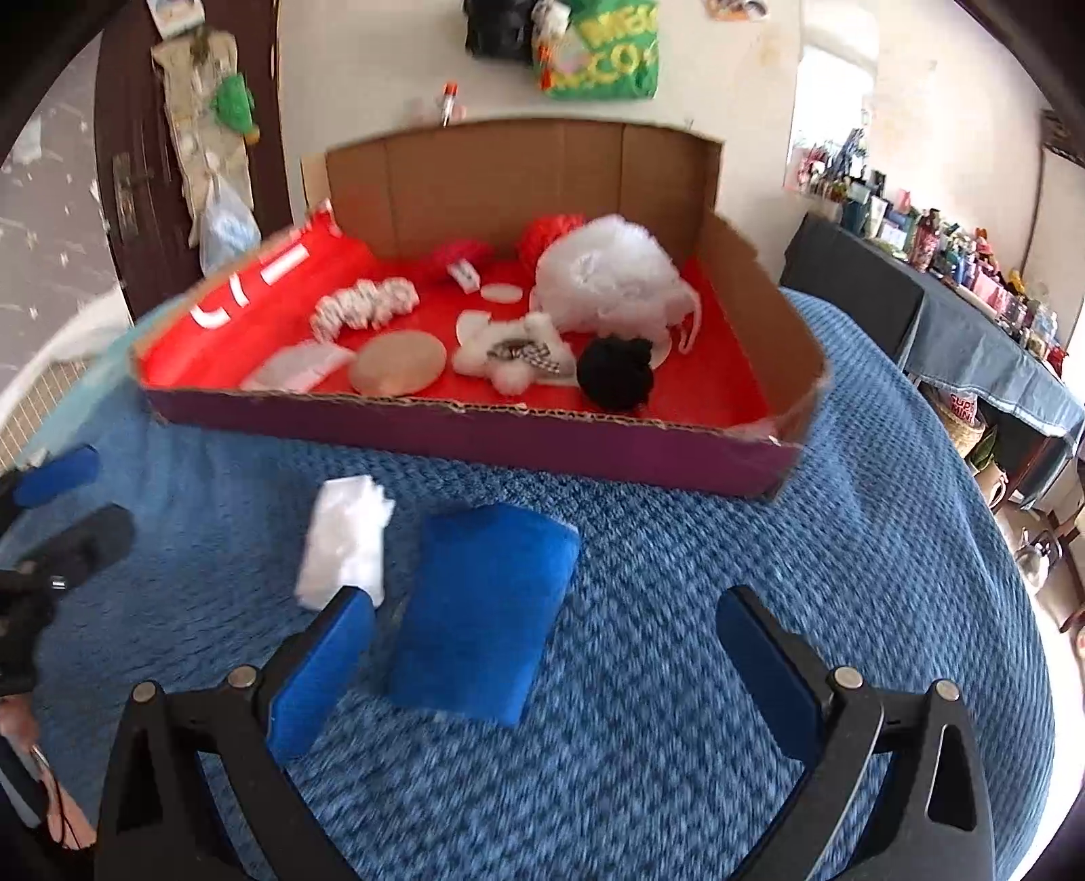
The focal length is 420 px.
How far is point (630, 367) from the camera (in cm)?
17.8
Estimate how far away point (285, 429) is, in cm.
17.1
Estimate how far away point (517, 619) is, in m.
0.118
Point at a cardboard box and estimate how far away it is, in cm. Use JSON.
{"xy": [475, 434], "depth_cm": 14.9}
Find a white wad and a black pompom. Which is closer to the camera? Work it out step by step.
White wad: pixel (350, 549), depth ≈ 12.7 cm
Black pompom: pixel (614, 373), depth ≈ 18.1 cm
Comparison: 12.7 < 18.1
Closer: white wad
